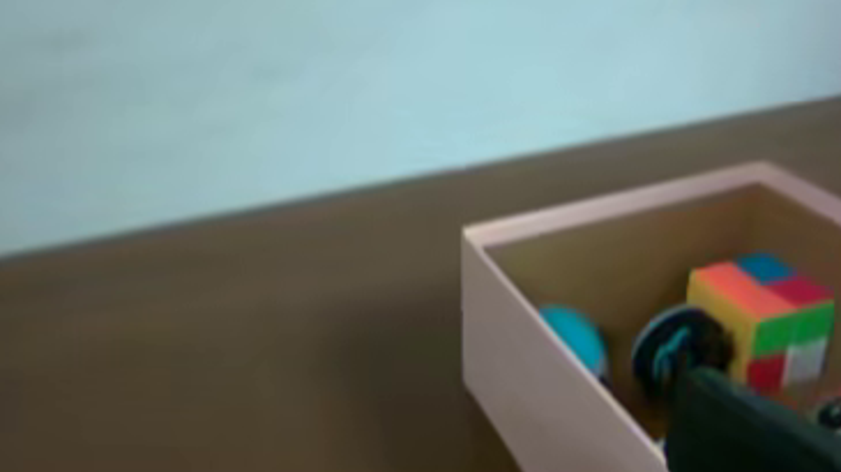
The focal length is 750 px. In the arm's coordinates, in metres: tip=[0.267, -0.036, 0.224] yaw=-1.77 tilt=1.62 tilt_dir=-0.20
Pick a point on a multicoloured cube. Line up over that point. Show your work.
Multicoloured cube: pixel (770, 307)
Where the gripper would land: below the picture
Error right in the picture ≈ 0.219 m
Error up in the picture ≈ 0.250 m
Picture right, in the arm's axes = (cos(yaw), sin(yaw)) = (cos(-1.77), sin(-1.77)) = (-0.198, -0.980)
Picture up, in the arm's axes = (-sin(yaw), cos(yaw)) = (0.980, -0.198)
Move = error right * picture right + error up * picture up = 0.219 * (-0.198, -0.980) + 0.250 * (0.980, -0.198) = (0.202, -0.264) m
New position = tip + move = (0.267, -0.036) + (0.202, -0.264) = (0.469, -0.300) m
Length of the move = sqrt(0.202^2 + (-0.264)^2) = 0.332 m
Lined up already (within 0.02 m)? 0.332 >= 0.02, so no
